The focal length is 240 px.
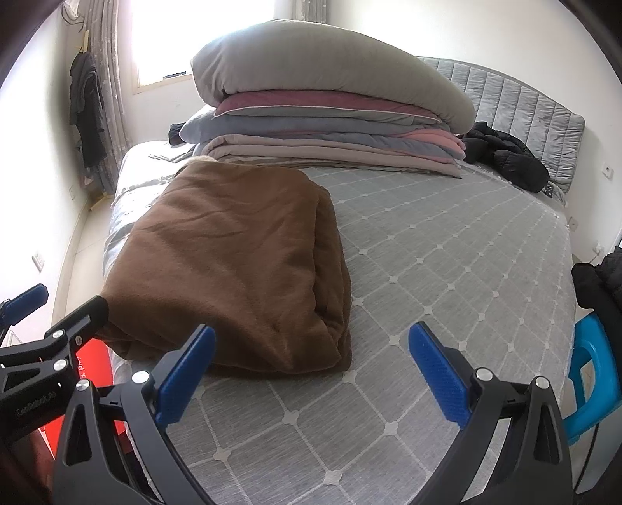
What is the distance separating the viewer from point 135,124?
1.320 meters

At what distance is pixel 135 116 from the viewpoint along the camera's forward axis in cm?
128.5

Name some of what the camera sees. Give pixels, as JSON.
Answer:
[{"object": "bed cover", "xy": [447, 264]}]

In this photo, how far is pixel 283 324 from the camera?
157mm

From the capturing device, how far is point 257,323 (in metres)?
0.155

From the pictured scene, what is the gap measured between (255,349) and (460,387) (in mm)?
124

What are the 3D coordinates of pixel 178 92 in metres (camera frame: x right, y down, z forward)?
(-1.125, -1.423, 1.415)

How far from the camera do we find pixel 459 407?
6.5 centimetres

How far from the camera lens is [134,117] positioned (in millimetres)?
1288

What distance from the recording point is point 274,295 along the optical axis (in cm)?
16.7

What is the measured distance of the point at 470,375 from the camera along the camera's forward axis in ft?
0.237

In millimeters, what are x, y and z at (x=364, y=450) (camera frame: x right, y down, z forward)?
(36, 130, 122)
